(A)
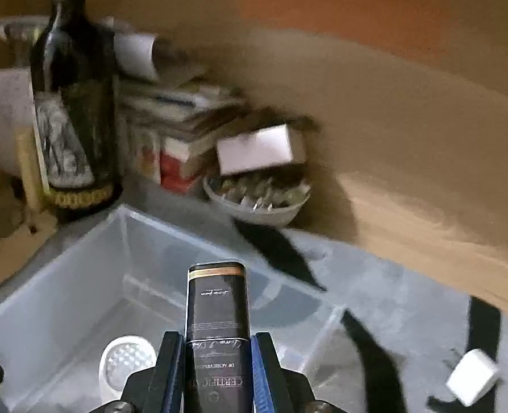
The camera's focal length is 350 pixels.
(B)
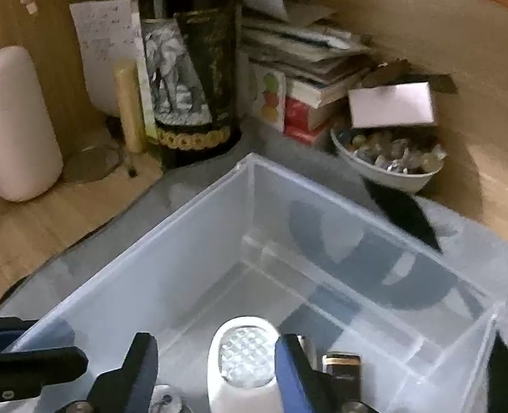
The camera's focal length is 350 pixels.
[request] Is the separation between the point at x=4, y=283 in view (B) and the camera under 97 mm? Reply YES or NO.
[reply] NO
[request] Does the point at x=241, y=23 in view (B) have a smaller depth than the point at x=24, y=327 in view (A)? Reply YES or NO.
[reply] NO
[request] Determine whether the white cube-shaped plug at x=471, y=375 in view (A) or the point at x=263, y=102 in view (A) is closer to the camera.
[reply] the white cube-shaped plug at x=471, y=375 in view (A)
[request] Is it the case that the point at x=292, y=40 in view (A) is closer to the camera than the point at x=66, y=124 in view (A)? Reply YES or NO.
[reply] NO
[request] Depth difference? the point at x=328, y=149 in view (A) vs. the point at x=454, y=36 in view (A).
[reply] 112 mm
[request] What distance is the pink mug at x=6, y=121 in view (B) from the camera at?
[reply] 250 mm
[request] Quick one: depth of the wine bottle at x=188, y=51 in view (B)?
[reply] 226 mm
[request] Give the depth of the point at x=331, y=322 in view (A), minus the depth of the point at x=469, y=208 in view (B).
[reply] -147 mm
